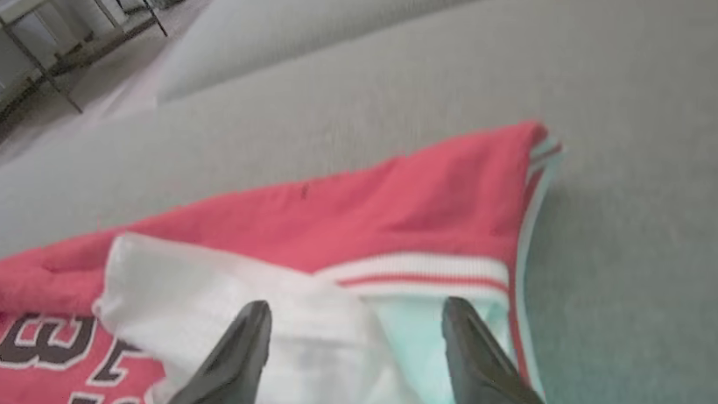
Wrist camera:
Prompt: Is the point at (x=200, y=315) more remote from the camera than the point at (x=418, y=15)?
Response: No.

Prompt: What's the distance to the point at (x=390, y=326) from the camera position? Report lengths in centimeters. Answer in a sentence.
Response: The point at (x=390, y=326) appears at a camera distance of 13.1 centimetres.

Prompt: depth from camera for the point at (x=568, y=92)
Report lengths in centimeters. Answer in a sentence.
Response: Along the camera's viewing axis, the point at (x=568, y=92) is 22.3 centimetres out.

